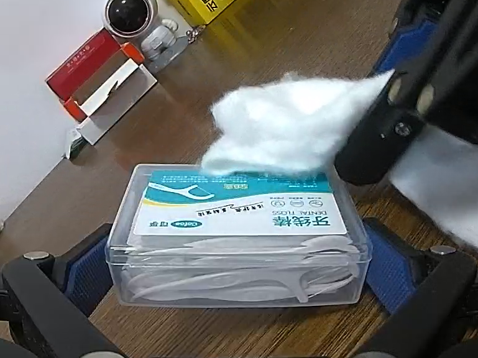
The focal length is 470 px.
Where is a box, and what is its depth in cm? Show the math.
Pixel: (195, 238)
Opposite edges: (110, 234), (368, 238)
Apparent size = √((368 − 110)² + (238 − 234)²) = 258 px
True size ≈ 7.2 cm
Depth = focal length × true size / apparent size = 470 × 7.2 / 258 = 13.1 cm
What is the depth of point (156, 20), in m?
0.56
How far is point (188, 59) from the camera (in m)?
0.53
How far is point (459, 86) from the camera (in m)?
0.10
